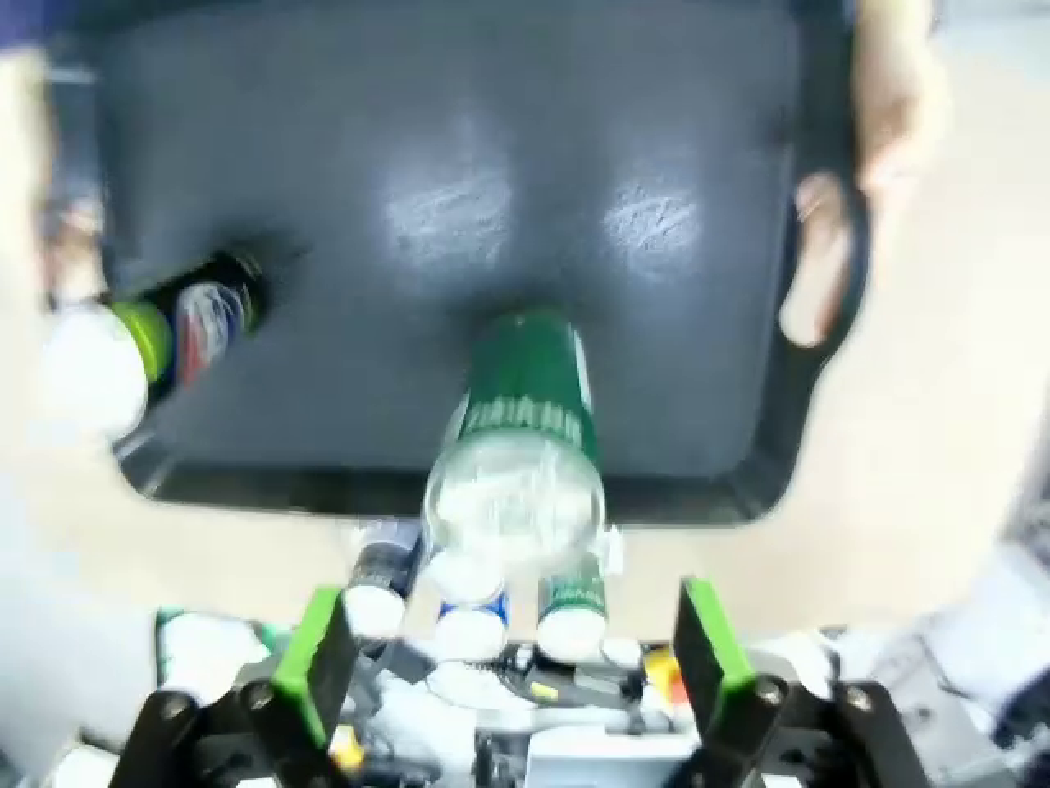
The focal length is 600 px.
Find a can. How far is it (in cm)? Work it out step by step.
Position in the image: (575, 616)
Edge pixels: (538, 609), (606, 609)
Apparent size = 606 − 538 = 68 px
Actual size ≈ 4.7 cm
Depth = focal length × actual size / apparent size = 600 × 4.7 / 68 = 41.5 cm
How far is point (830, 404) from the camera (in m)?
0.47
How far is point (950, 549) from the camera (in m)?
0.54
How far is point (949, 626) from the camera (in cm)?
167.6
